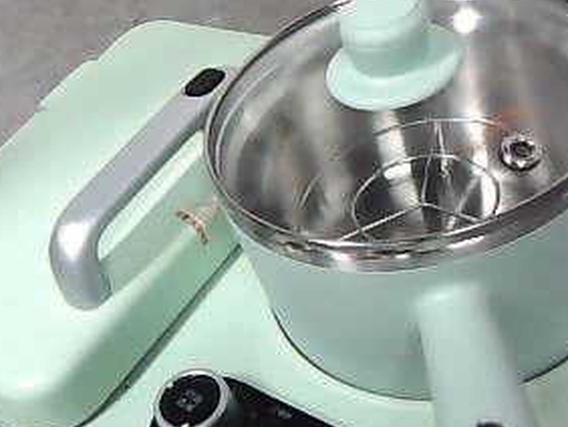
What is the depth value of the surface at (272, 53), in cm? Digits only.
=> 38
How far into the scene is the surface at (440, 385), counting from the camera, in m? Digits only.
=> 0.30
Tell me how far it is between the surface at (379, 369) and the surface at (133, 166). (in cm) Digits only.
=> 14
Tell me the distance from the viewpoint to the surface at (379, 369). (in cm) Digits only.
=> 35
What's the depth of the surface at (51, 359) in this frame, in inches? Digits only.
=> 15
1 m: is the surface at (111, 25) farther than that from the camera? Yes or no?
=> No
